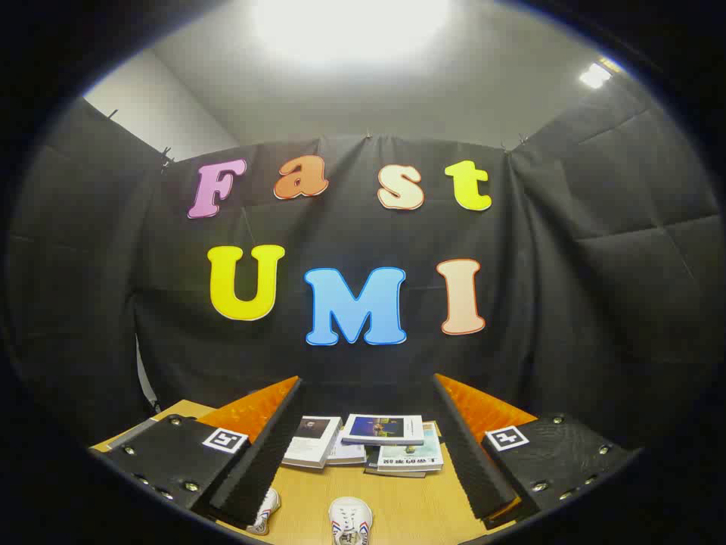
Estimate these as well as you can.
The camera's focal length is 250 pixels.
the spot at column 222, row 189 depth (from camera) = 953 mm
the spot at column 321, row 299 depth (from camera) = 867 mm
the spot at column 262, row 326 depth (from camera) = 850 mm
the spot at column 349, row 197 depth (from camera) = 961 mm
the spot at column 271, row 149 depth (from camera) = 1003 mm
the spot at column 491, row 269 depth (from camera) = 934 mm
